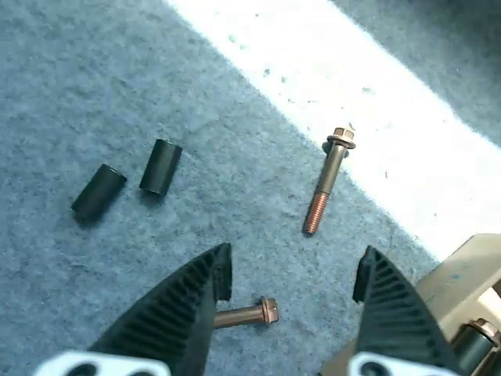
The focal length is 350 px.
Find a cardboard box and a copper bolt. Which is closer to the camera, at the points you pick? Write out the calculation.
Cardboard box: at (459, 293), depth: about 20.6 cm
Copper bolt: at (340, 141), depth: about 23.9 cm
Comparison: 20.6 < 23.9
Closer: cardboard box
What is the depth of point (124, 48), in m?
0.244
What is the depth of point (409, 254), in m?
0.251
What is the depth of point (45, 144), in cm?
23.2
